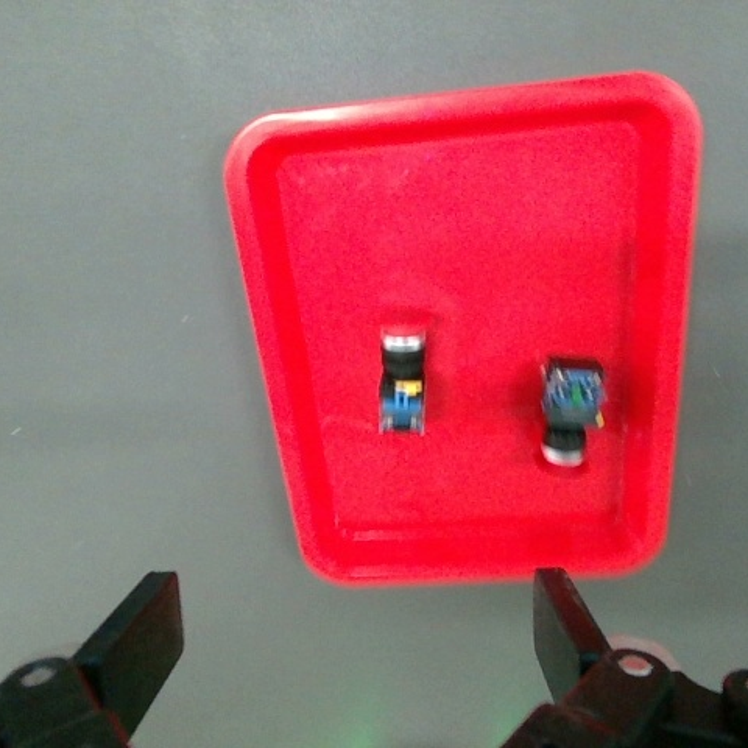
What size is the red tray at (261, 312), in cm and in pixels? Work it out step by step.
Real size ≈ 33.5 cm
Opposite edges: (456, 92), (508, 579)
Size in pixels = √((508 - 456)² + (579 - 92)²) = 490 px
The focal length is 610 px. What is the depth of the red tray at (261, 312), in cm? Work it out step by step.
Depth = focal length × real size / size in pixels = 610 × 33.5 / 490 = 41.7 cm
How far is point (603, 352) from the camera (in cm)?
40.8
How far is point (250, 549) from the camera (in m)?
0.49
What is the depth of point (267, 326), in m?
0.39
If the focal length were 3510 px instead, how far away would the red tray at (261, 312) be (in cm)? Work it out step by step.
Depth = focal length × real size / size in pixels = 3510 × 33.5 / 490 = 240.0 cm
